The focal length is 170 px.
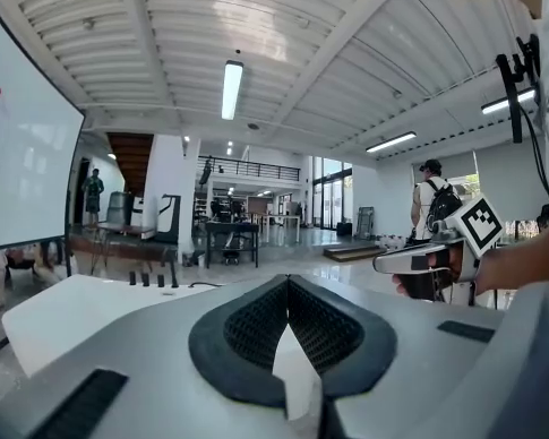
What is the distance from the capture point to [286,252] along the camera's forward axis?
164.63 inches

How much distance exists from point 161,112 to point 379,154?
5758 mm

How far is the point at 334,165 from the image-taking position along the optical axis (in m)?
5.07

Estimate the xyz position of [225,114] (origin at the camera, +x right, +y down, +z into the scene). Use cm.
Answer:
(-78.8, -159.9, 230.6)

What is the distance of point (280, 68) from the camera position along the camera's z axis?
1639 mm

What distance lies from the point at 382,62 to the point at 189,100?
2.99 metres

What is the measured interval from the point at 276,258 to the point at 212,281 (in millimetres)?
1778

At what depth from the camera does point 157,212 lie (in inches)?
141.98

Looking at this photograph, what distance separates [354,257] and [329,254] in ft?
2.09

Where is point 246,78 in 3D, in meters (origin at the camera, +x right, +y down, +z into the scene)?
(-0.430, -1.911, 1.859)

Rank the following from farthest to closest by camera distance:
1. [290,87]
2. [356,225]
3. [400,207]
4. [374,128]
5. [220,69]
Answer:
1. [356,225]
2. [400,207]
3. [374,128]
4. [290,87]
5. [220,69]

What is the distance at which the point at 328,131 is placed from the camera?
131.62 inches

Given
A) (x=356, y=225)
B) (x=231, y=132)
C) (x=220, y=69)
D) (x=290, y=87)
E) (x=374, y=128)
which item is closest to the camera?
(x=220, y=69)

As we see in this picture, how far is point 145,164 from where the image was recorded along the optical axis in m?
3.97

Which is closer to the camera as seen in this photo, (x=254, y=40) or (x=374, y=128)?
(x=254, y=40)

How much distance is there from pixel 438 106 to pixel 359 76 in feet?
4.80

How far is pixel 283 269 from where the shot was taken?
3.41m

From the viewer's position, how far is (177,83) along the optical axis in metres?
1.89

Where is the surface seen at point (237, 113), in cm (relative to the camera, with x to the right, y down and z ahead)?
(-74.2, -197.2, 281.6)

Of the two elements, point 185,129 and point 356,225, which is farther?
point 356,225

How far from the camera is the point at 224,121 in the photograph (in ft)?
10.32

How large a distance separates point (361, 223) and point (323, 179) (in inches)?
80.49

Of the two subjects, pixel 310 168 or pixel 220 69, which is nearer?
pixel 220 69
